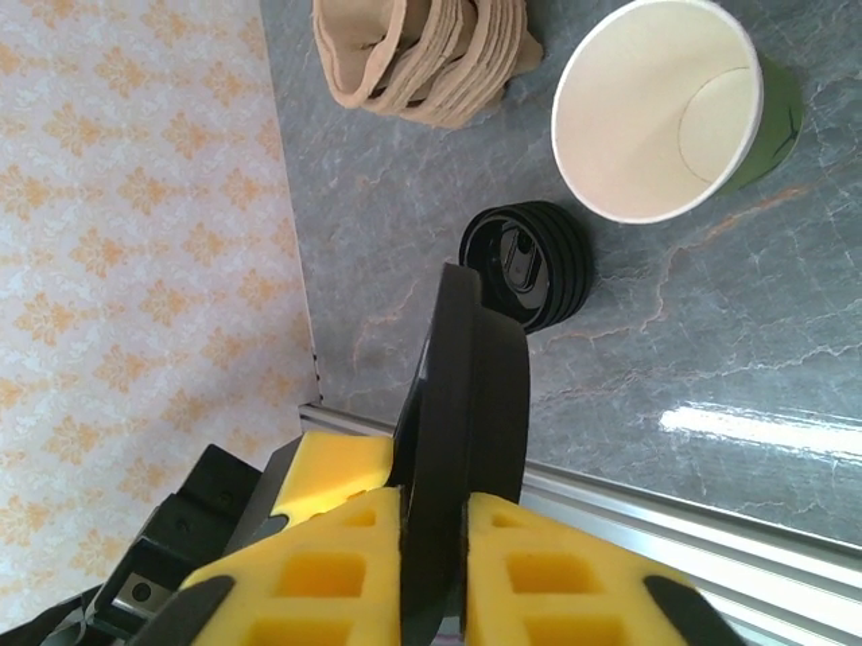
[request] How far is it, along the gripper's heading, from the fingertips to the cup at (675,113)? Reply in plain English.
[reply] The remaining forward travel before the fingers are even with the cup at (675,113) is 248 mm.
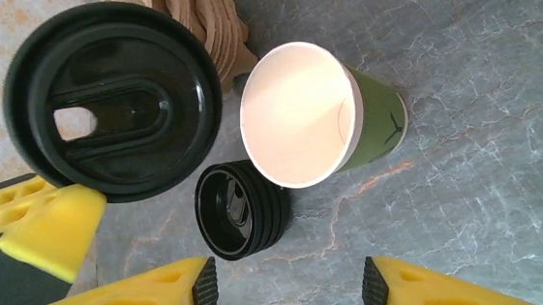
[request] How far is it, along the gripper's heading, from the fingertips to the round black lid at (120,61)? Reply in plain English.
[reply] The remaining forward travel before the fingers are even with the round black lid at (120,61) is 89 mm.
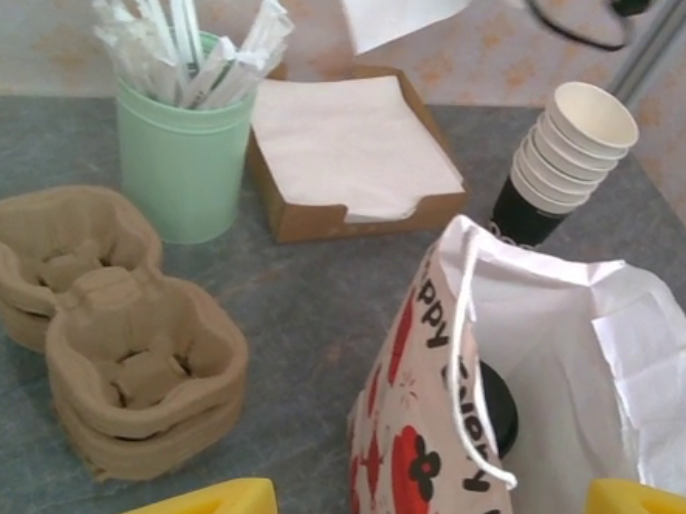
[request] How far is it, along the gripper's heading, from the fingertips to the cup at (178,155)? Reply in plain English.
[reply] The remaining forward travel before the fingers are even with the cup at (178,155) is 400 mm.
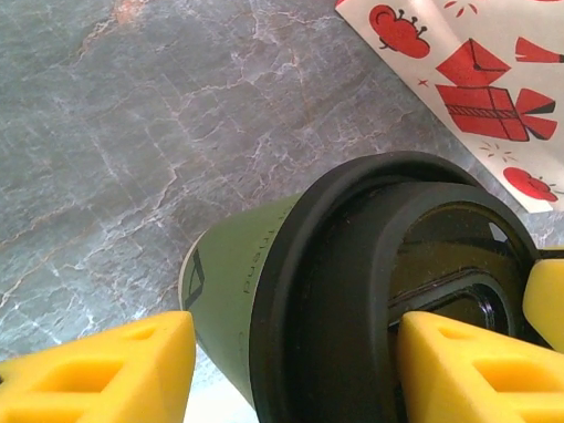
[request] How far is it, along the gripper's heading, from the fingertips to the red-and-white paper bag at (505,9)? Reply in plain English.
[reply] The remaining forward travel before the fingers are even with the red-and-white paper bag at (505,9) is 132 mm.
